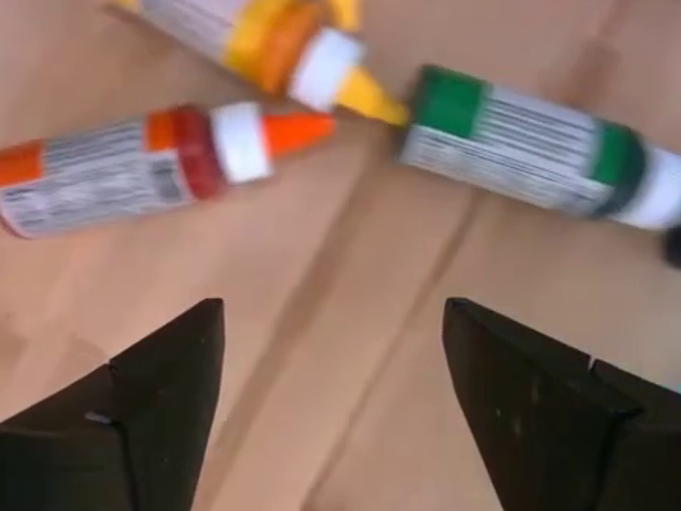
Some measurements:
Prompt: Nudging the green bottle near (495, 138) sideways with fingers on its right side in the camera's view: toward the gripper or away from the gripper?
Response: toward the gripper

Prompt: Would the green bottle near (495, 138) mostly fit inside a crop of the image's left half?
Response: no

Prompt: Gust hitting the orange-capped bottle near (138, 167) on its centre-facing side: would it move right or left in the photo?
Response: left

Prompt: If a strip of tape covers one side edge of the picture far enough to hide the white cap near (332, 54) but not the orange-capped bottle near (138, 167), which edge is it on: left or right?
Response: right

